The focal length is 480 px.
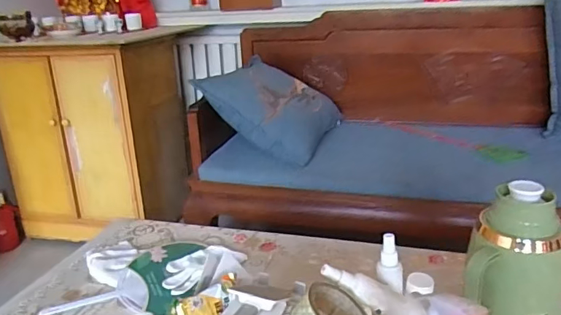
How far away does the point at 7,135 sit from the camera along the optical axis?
1.991m

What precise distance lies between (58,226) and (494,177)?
5.795 feet

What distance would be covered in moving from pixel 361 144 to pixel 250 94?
439 mm

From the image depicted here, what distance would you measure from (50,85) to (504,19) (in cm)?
174.1

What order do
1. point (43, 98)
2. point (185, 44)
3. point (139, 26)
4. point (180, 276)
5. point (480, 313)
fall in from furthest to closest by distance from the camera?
point (185, 44), point (139, 26), point (43, 98), point (180, 276), point (480, 313)

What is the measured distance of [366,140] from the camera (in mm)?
1671

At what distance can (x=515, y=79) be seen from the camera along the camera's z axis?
6.116 ft

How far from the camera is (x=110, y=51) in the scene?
1.778m

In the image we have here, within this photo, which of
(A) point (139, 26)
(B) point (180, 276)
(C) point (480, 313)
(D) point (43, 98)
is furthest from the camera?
(A) point (139, 26)

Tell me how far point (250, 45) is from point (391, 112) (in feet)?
2.268

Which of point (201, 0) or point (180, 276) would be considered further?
point (201, 0)

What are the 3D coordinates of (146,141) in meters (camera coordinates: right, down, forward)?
(-0.547, -0.066, 1.945)

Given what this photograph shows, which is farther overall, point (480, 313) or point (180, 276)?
point (180, 276)

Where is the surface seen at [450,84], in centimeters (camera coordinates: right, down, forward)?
(69.9, -30.2, 196.4)

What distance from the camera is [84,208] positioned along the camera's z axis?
2.036 metres

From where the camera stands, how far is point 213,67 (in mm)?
2318

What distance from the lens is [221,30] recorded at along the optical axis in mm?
2315

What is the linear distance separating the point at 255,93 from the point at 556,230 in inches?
48.73

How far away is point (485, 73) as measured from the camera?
1900 mm

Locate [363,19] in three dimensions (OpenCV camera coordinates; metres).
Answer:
(0.336, -0.557, 1.928)

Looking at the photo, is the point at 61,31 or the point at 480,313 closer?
the point at 480,313

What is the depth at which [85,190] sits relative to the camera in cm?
198.4

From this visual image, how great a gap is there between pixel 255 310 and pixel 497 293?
0.325m
